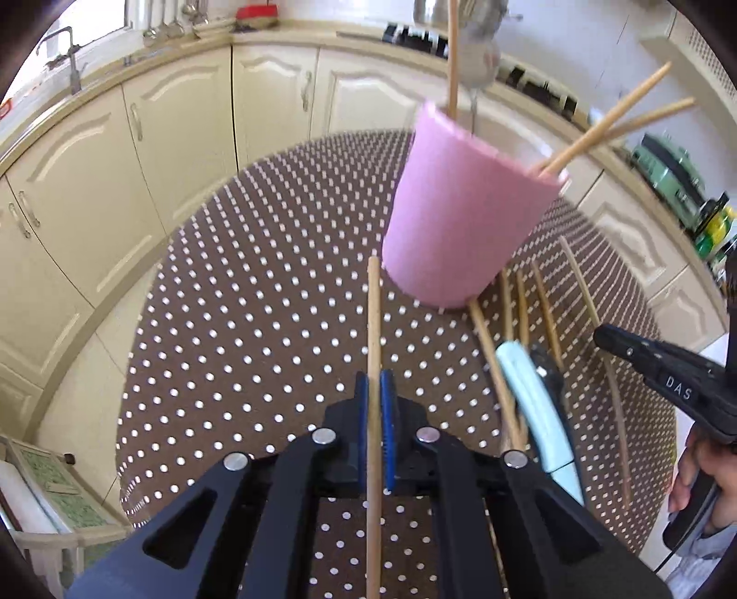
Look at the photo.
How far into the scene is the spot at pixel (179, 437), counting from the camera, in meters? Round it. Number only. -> 0.11
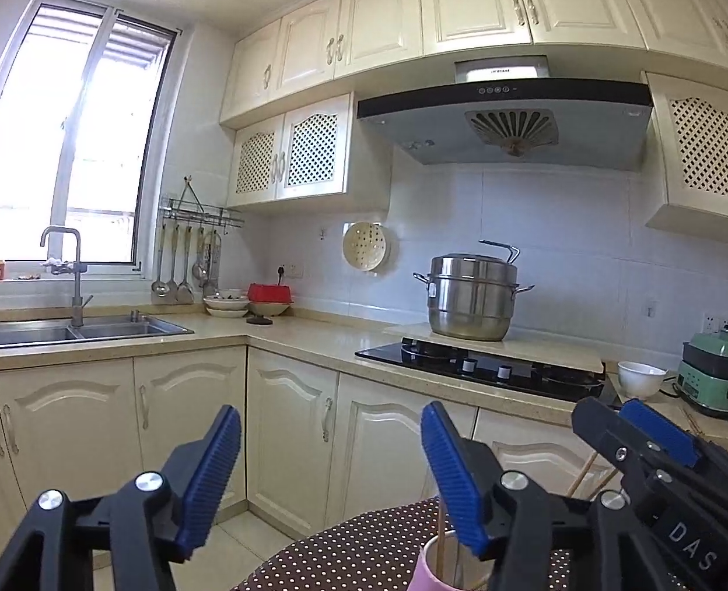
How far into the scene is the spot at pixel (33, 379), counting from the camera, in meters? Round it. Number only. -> 0.58
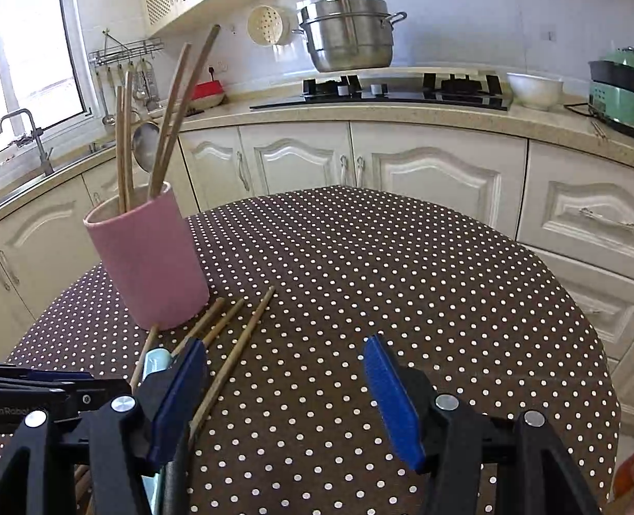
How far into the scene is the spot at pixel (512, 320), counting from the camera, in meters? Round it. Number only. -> 0.21
